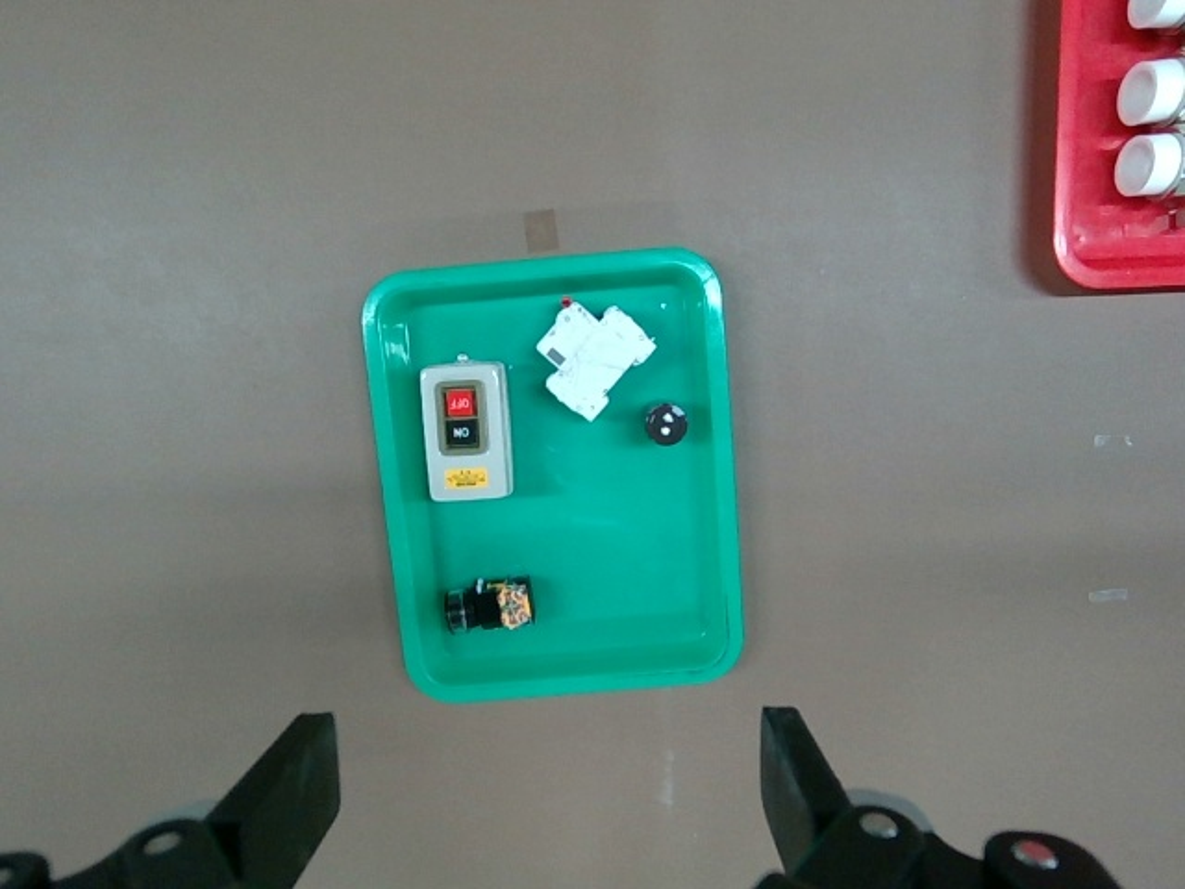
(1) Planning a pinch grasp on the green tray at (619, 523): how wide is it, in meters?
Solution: 0.260 meters
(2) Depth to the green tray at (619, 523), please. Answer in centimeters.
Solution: 56.8 centimeters
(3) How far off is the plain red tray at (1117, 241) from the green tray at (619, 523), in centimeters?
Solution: 43.8 centimeters
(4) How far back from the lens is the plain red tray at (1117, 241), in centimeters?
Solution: 54.3 centimeters
